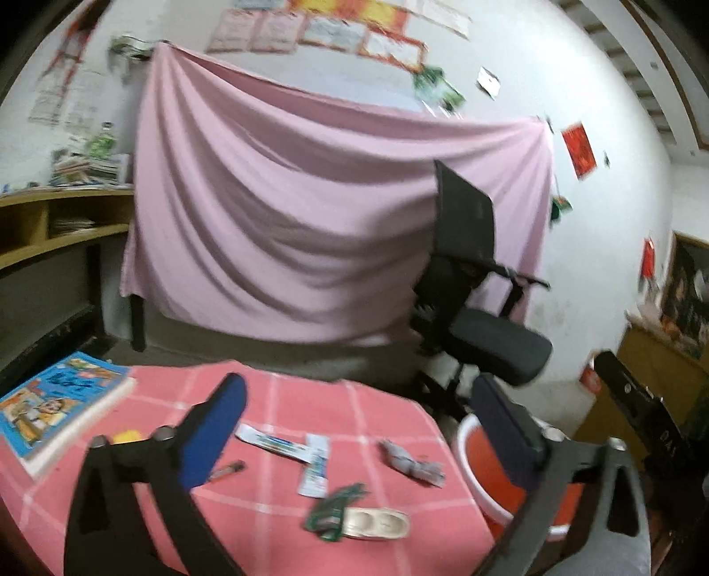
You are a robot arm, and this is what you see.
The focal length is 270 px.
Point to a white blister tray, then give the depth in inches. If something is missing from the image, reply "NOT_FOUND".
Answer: (377, 523), 6 in
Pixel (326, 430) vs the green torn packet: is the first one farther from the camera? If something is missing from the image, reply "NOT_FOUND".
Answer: Yes
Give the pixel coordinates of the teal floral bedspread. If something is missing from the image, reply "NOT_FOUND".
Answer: NOT_FOUND
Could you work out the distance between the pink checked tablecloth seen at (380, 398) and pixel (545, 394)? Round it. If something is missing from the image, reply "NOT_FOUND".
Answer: The segment joining the pink checked tablecloth seen at (380, 398) and pixel (545, 394) has a length of 68 in.
